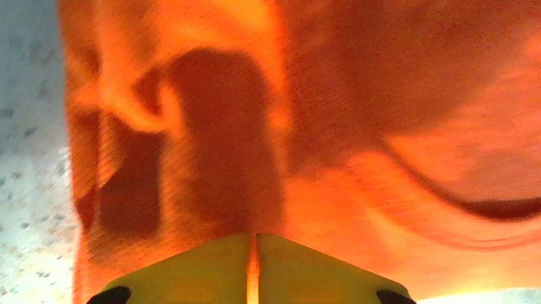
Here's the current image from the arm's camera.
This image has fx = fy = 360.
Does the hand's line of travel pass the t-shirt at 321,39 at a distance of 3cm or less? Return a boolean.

false

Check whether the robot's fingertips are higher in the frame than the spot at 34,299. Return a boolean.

true

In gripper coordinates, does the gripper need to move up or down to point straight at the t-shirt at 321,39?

up

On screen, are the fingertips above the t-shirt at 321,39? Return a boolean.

false

